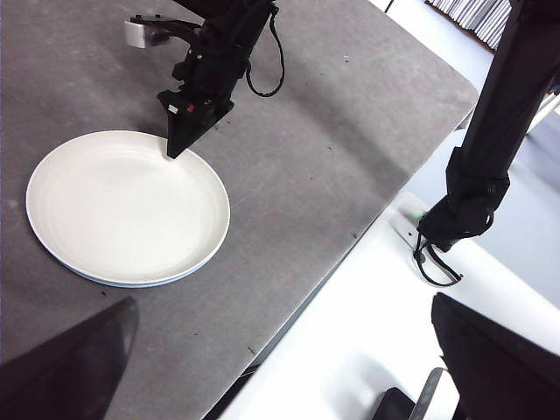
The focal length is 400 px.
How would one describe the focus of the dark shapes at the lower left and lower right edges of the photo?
Blurry and out of focus
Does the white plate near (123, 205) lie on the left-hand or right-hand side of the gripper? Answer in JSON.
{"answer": "left"}
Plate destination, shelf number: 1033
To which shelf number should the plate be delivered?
The plate should be delivered to shelf number 1033.
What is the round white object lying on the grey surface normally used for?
Serving or holding food
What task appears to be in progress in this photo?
A black robotic arm appears to be handling a plate on a table.
